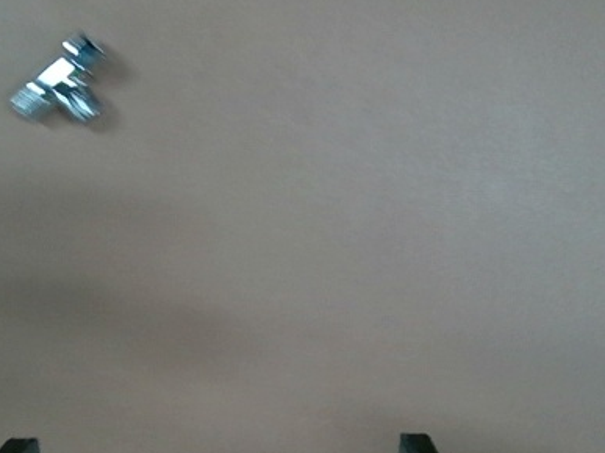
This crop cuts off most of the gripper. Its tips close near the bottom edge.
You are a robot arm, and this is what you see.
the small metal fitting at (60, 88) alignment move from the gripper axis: 4 inches to the left / 5 inches up
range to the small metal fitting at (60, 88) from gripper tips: 10 inches
